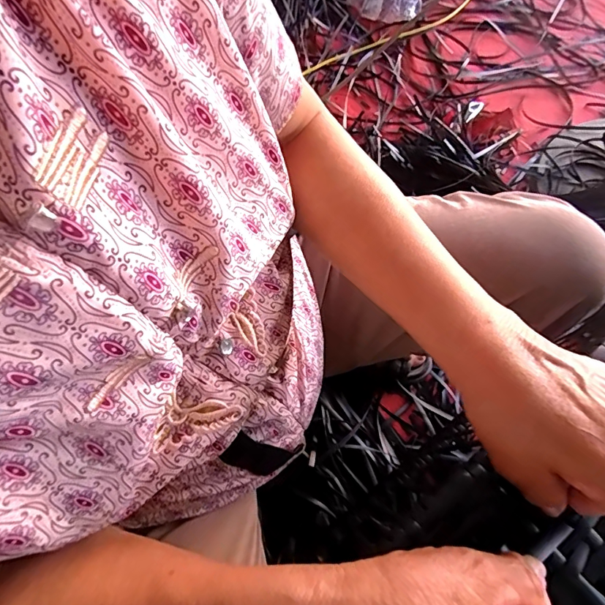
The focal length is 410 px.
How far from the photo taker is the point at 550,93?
1108mm

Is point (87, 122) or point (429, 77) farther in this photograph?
point (429, 77)

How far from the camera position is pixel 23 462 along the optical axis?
0.616 feet

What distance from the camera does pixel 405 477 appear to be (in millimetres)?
697

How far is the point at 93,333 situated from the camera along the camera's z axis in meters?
0.165

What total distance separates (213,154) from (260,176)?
38 millimetres

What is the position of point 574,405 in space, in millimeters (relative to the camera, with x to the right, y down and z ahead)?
(139, 52, 221)

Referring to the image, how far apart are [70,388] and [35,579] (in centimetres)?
13.7

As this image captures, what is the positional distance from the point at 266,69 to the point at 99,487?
257mm

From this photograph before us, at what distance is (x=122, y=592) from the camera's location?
0.735 ft

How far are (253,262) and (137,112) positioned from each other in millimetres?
101

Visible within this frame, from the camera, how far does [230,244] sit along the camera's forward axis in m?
0.213

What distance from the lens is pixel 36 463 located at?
0.629 ft

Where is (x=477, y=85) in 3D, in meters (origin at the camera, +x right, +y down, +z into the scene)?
(0.465, -0.580, 1.098)

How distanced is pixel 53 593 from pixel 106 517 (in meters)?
0.046

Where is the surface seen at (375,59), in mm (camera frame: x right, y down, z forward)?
(206, -690, 1150)

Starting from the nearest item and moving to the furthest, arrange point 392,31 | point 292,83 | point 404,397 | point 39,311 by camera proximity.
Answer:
1. point 39,311
2. point 292,83
3. point 404,397
4. point 392,31

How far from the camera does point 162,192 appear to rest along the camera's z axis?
187mm

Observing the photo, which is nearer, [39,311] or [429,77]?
[39,311]

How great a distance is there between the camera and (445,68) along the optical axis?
1.119m

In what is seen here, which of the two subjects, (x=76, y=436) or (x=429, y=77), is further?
(x=429, y=77)

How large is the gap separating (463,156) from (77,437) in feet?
3.180

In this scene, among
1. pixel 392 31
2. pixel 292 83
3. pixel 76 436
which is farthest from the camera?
pixel 392 31
